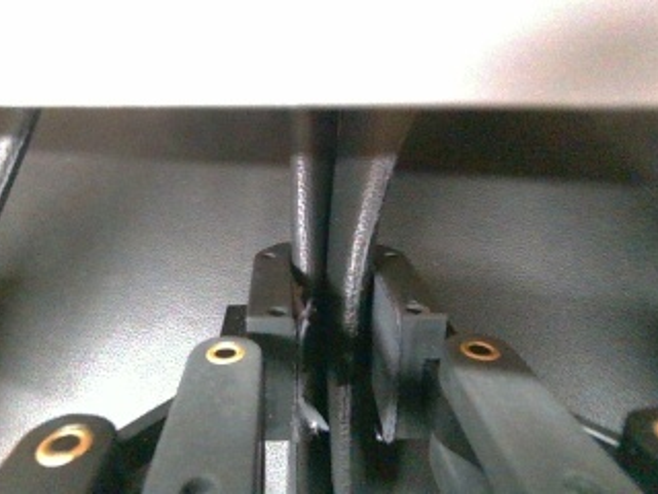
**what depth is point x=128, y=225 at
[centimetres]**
13.5 cm, roughly.

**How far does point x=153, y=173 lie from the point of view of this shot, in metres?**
It's 0.139 m away.

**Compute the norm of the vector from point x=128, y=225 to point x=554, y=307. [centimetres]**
Looks like 12.2 cm.

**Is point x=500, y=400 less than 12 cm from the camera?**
yes

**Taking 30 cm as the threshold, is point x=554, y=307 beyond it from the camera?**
no

